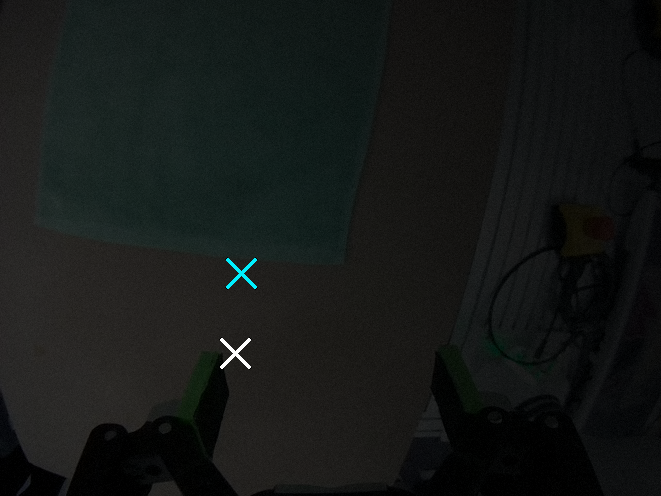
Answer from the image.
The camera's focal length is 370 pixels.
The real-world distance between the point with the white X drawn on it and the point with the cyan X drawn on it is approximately 3.7 inches.
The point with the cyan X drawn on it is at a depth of 14.3 inches.
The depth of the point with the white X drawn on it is 15.3 inches.
